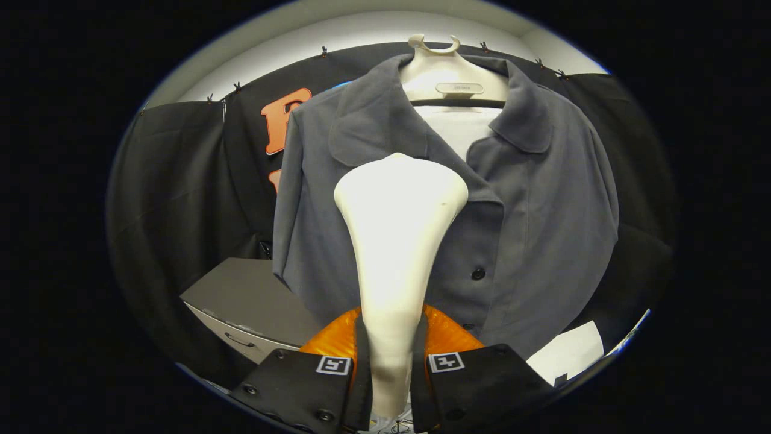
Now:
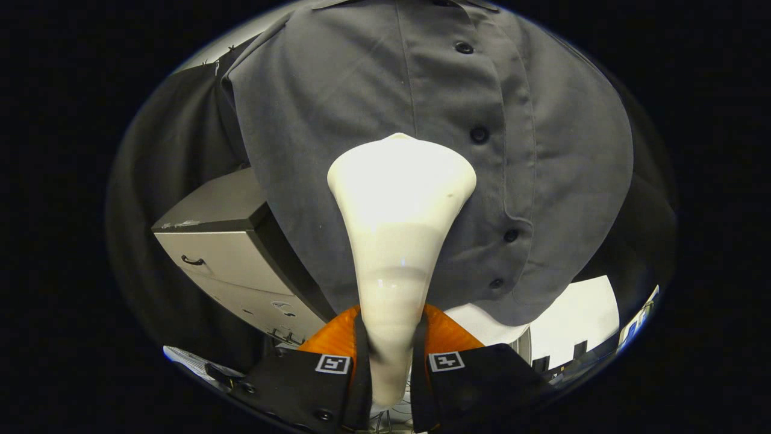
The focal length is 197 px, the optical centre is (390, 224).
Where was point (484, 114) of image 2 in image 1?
[474, 315]
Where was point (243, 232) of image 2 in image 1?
hidden
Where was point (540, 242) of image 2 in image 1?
hidden
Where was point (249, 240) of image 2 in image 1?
hidden
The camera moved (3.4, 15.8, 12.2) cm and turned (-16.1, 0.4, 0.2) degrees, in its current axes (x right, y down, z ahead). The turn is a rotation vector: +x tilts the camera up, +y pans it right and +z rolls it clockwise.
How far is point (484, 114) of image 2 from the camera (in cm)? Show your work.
In image 1: (474, 315)
Lens distortion: too large to triangulate
Depth ~ 11.0 cm
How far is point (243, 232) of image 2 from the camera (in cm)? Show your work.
In image 1: hidden, so can't triangulate
Depth ~ 18.6 cm
